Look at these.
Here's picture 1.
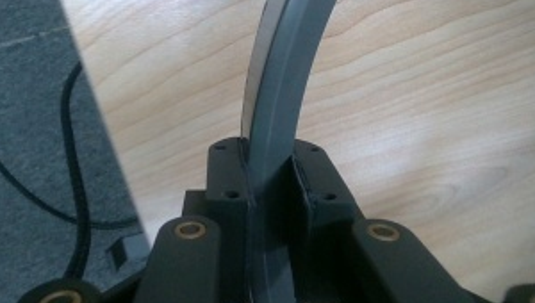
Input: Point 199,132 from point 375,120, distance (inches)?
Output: 3.9
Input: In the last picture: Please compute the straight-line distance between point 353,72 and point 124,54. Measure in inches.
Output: 4.7
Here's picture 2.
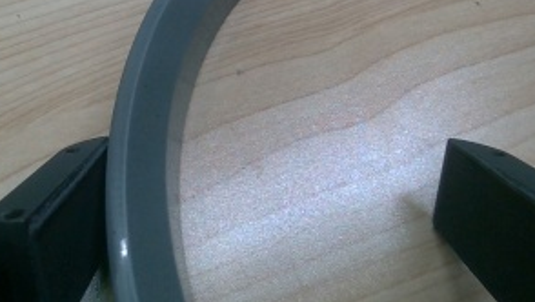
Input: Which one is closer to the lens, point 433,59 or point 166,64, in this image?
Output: point 166,64
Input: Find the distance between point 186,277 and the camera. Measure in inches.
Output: 3.7
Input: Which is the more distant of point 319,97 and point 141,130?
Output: point 319,97
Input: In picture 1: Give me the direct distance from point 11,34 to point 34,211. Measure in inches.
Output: 14.2
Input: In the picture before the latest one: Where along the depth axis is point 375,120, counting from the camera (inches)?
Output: 8.9
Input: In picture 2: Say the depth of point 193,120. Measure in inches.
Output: 4.5
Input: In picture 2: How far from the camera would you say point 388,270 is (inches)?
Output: 4.0
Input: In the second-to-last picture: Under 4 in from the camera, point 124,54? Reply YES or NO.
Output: NO
